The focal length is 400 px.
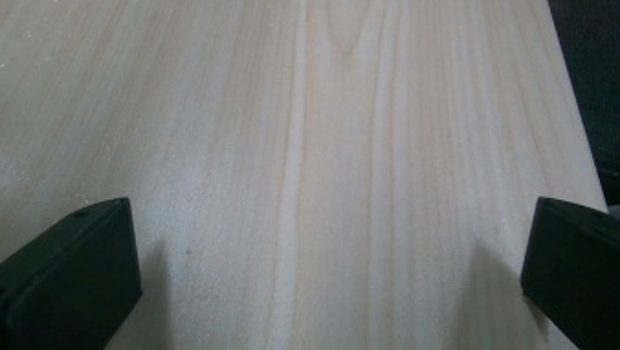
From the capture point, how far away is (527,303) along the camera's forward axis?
10.2 cm

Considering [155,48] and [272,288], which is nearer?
[272,288]

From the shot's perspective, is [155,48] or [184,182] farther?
[155,48]

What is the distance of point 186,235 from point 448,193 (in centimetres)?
7.4

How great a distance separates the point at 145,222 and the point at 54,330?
1.80 inches

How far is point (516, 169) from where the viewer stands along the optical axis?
0.12 metres

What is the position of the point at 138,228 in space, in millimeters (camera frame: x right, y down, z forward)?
(-46, 14, 104)

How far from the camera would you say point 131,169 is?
0.366 feet

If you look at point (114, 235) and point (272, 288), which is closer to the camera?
point (114, 235)

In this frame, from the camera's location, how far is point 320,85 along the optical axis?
13.0 cm

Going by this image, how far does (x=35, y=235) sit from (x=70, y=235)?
0.146 ft

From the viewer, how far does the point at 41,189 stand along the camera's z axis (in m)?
0.11

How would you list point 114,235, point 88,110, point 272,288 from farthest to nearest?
1. point 88,110
2. point 272,288
3. point 114,235

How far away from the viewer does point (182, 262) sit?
10.0 cm

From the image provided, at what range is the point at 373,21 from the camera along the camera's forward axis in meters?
0.14

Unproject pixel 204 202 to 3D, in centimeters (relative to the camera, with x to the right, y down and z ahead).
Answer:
(-2.9, 0.8, 10.8)

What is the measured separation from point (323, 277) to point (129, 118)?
76 mm

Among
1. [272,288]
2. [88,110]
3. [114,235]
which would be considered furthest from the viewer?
[88,110]

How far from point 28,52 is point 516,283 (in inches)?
6.49

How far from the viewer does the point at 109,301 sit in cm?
7.4

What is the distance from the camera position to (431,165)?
119 millimetres

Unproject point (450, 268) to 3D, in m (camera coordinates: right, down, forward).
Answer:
(0.036, 0.024, 0.105)
